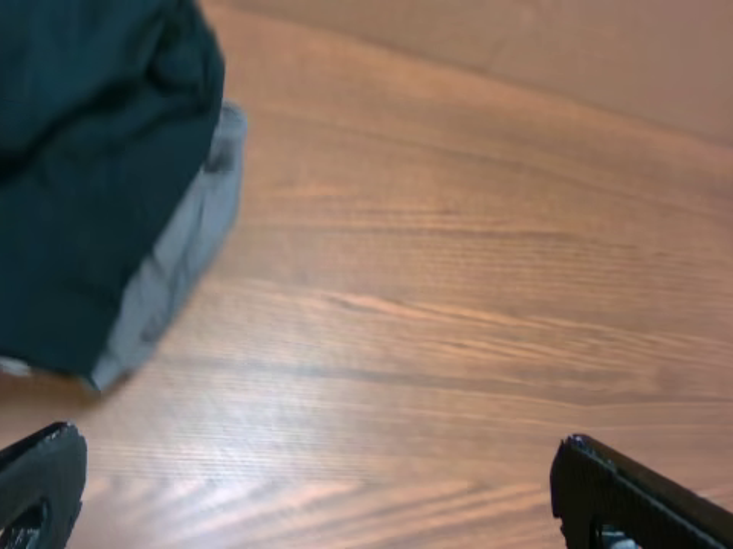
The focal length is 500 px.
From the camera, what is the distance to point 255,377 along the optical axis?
39.2cm

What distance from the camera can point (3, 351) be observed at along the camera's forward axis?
0.219 meters

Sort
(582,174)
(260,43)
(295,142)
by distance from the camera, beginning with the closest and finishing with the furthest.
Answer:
(295,142)
(260,43)
(582,174)

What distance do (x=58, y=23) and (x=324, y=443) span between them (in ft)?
1.069

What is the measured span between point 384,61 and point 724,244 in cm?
54.8

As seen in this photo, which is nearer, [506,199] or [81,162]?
[81,162]

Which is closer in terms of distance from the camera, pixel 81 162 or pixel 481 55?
pixel 81 162

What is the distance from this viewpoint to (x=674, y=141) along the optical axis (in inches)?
32.93

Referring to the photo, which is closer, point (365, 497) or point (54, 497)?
point (54, 497)

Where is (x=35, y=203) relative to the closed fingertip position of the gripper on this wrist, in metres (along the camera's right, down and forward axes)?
(-0.150, -0.068, 0.129)

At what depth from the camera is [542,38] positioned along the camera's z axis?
2.258ft

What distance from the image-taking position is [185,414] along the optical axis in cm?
35.9

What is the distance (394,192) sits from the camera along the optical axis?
545mm

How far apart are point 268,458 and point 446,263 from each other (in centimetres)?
27.0

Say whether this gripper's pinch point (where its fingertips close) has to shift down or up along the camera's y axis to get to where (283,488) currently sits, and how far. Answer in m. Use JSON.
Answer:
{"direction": "down", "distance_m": 0.126}

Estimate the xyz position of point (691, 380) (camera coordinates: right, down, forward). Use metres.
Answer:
(0.365, 0.120, 0.589)

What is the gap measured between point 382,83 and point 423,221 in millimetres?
206

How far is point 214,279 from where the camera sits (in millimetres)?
416

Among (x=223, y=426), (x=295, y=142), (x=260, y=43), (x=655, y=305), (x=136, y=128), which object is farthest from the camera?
(x=655, y=305)

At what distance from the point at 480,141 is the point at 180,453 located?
0.505 meters

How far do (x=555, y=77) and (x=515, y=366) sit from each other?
1.538ft

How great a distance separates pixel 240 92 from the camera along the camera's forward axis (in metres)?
0.528

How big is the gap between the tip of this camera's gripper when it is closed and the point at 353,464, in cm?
32.0

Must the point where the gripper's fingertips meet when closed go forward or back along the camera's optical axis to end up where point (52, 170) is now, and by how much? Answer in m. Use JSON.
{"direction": "forward", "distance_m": 0.134}

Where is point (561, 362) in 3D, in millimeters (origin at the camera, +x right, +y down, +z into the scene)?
(199, 90, 527)

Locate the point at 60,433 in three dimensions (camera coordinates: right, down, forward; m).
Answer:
(-0.054, 0.028, 0.082)

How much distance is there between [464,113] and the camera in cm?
66.1
